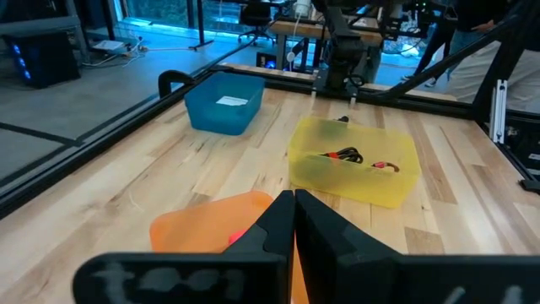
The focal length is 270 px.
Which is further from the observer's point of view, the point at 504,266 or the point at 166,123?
the point at 166,123

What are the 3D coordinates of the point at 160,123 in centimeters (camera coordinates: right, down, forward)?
(-23.3, -6.6, 57.0)

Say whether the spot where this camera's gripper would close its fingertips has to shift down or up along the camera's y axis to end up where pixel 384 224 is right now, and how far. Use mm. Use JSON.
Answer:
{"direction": "down", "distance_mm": 75}

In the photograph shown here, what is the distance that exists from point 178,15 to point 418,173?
5.442 m

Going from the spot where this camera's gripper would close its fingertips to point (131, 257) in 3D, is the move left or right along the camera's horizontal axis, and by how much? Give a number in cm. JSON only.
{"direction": "left", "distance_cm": 2.8}

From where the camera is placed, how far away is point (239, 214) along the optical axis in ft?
1.083

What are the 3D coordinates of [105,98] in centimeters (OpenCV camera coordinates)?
(-168.0, -57.4, 274.2)

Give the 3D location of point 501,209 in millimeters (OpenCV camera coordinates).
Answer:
(352, 83, 415)

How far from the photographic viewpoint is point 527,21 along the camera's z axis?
56.9cm

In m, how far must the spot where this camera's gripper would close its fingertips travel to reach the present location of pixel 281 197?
0.014

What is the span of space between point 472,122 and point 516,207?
1.136ft

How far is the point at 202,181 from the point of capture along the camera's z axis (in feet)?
1.388

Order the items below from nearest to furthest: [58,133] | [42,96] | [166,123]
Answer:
[166,123]
[58,133]
[42,96]

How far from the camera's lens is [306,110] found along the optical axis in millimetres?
680

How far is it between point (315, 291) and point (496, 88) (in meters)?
0.786

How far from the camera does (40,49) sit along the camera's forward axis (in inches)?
106.77

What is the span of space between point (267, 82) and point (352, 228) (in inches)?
29.62

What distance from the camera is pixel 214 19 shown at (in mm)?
4812

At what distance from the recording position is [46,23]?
2892 millimetres

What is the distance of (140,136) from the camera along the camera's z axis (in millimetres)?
521

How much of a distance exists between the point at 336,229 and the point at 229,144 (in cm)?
45.9

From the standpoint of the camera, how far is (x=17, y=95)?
103.79 inches

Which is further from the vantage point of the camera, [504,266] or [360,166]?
[360,166]

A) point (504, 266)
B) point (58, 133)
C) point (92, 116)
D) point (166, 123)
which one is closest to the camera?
point (504, 266)

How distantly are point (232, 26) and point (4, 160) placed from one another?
13.061 ft

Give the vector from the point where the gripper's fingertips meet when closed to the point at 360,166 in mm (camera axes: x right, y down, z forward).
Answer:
(110, -3, 262)

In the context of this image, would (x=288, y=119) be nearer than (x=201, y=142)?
No
